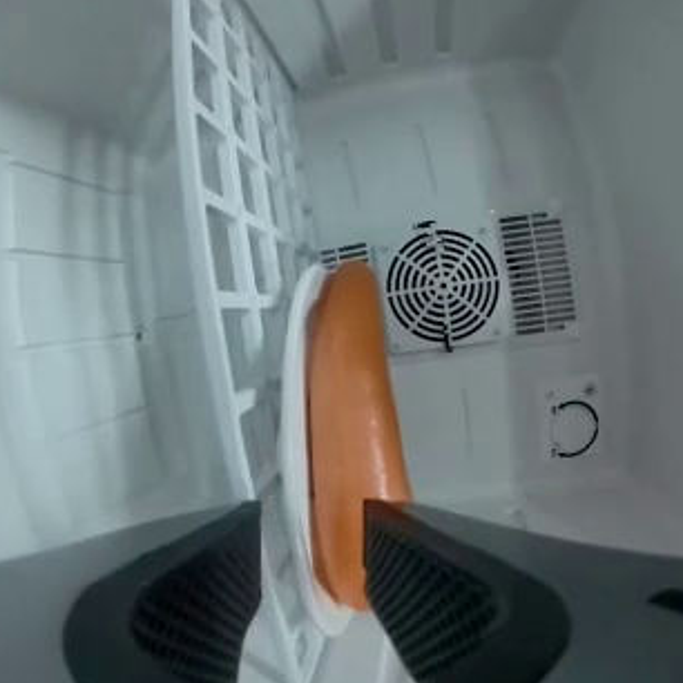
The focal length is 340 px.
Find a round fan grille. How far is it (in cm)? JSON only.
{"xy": [440, 284], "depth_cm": 23.7}
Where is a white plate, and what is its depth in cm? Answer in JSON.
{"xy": [297, 503], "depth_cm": 12.7}
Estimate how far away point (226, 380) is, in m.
0.099
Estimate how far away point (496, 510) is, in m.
0.228
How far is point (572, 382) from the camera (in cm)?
22.1
